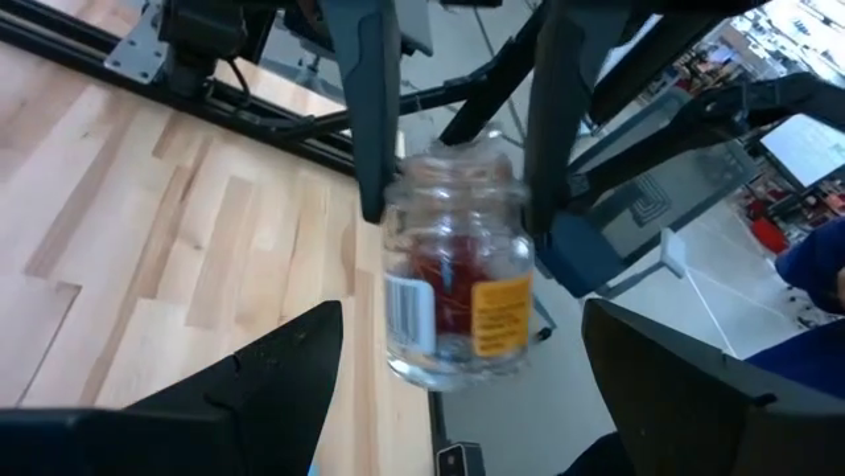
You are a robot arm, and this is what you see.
sideways offset the spice jar @ x=458, y=246 vs gripper
Answer:
left 0.002 m
Does the robot need to move its hand up or down, as its camera sees things, to point at the spice jar @ x=458, y=246?
Answer:
up
